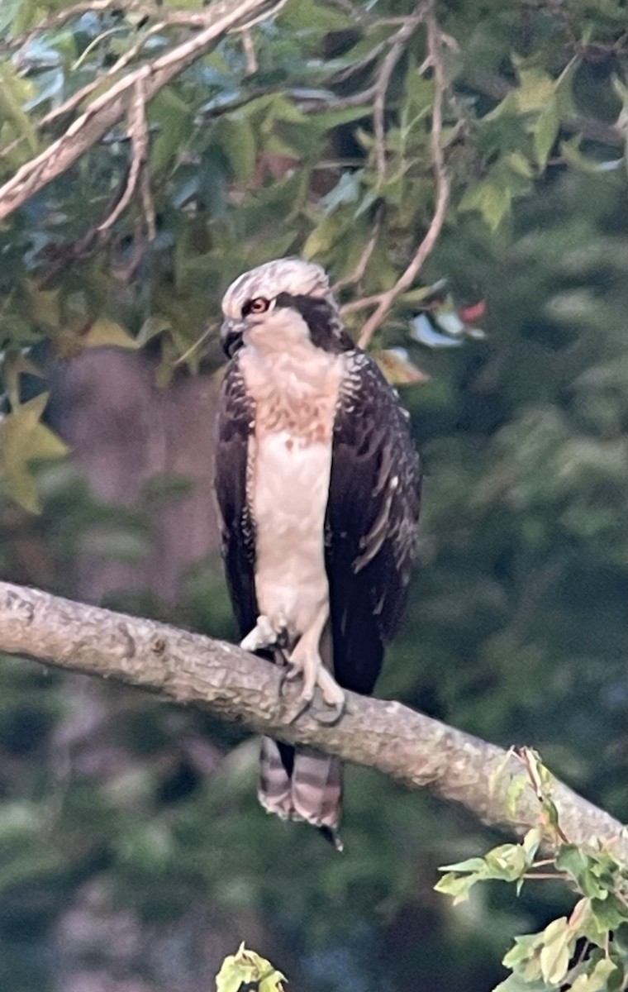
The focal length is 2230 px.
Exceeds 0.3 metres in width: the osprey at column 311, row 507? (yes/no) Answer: no
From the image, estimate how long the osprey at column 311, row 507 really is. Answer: 0.53 metres
